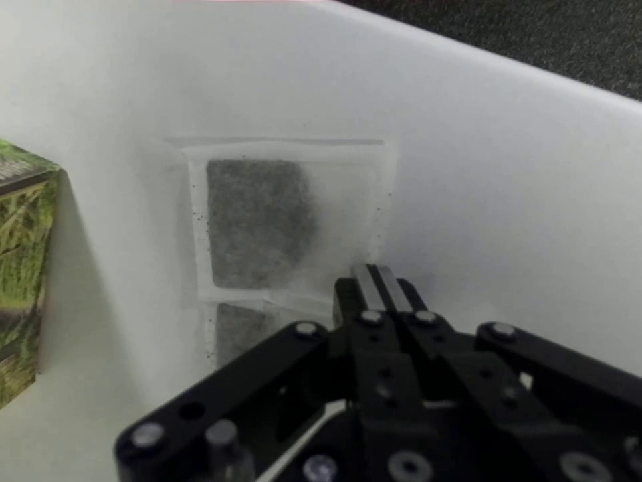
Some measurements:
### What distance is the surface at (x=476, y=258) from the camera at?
I'd estimate 17.1 centimetres.

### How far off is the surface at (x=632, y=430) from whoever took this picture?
The camera is 10.5 centimetres from the surface at (x=632, y=430).

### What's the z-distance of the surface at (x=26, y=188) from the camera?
18.2 centimetres from the camera.

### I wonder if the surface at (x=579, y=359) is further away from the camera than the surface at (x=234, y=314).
no

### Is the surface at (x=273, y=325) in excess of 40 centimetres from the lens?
no

